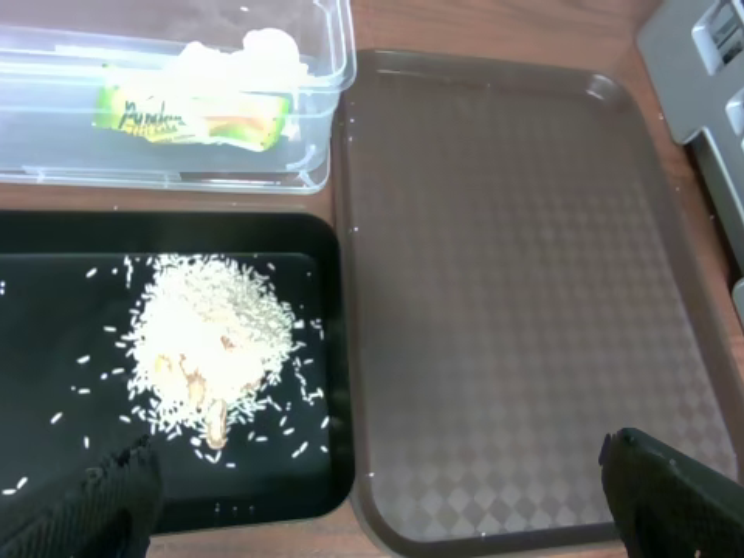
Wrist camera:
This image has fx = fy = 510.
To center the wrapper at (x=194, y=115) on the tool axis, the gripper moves 117 mm to the left and 26 mm up.
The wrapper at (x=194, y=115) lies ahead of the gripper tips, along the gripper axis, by 259 mm.
